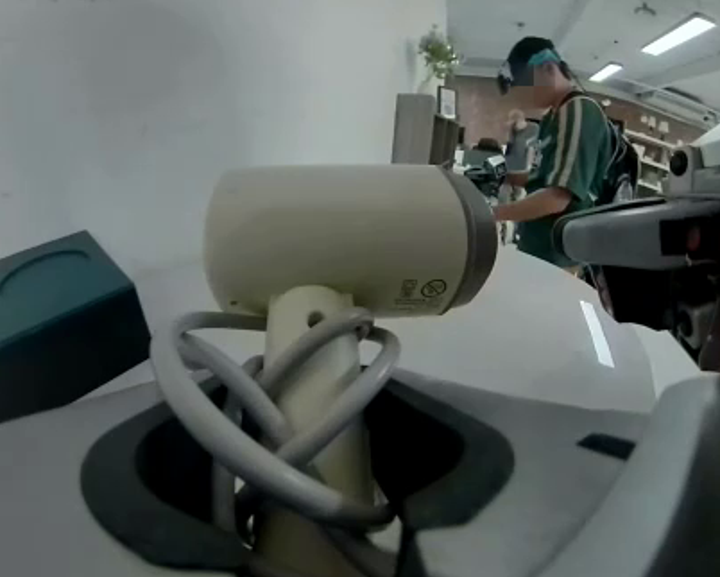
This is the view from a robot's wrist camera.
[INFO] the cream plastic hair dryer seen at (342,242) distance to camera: 94 millimetres
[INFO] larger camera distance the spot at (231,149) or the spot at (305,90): the spot at (305,90)
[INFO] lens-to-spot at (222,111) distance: 277 millimetres
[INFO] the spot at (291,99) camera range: 380 millimetres
